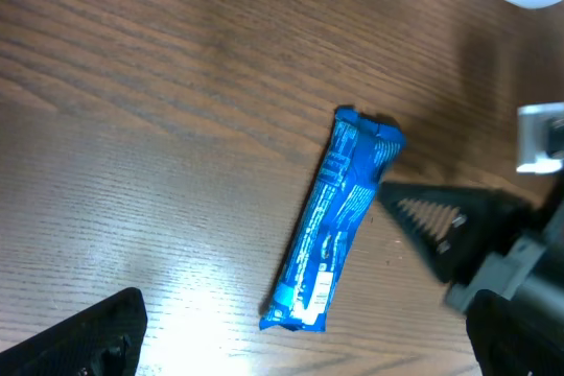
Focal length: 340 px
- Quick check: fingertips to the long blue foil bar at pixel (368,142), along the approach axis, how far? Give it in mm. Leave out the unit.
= 192
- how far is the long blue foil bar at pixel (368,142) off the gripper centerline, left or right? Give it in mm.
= right 52
